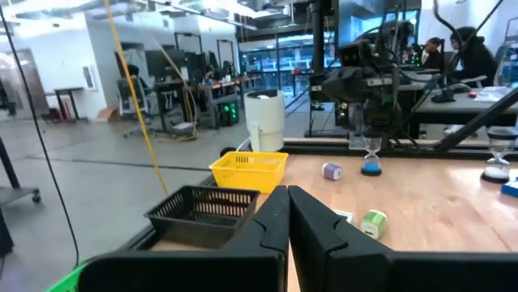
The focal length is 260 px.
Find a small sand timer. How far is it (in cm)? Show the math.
Pixel: (503, 136)
Edge pixels: (495, 183), (503, 128)
Size in pixels = sqrt((503 - 495)**2 + (183 - 128)**2) = 56 px
Real size ~ 10.7 cm
Depth = focal length * real size / size in pixels = 260 * 10.7 / 56 = 49.7 cm
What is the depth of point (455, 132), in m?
0.634
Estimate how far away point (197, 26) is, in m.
4.860
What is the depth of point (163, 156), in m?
3.358
